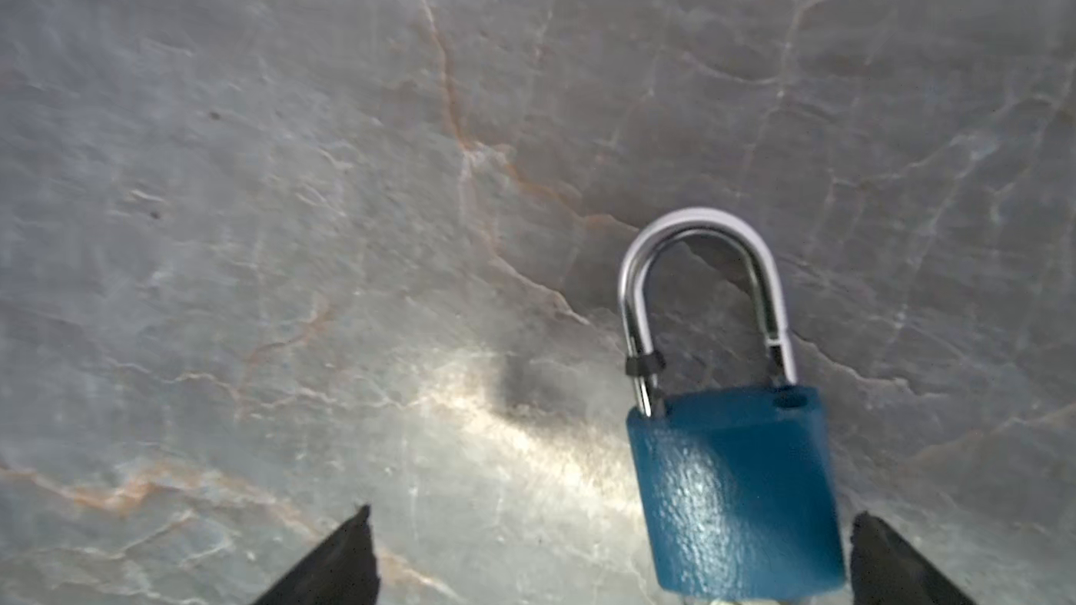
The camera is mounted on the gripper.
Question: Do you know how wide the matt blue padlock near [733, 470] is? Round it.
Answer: Looks like 4 cm.

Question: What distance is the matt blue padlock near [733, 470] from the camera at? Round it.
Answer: The camera is 10 cm from the matt blue padlock near [733, 470].

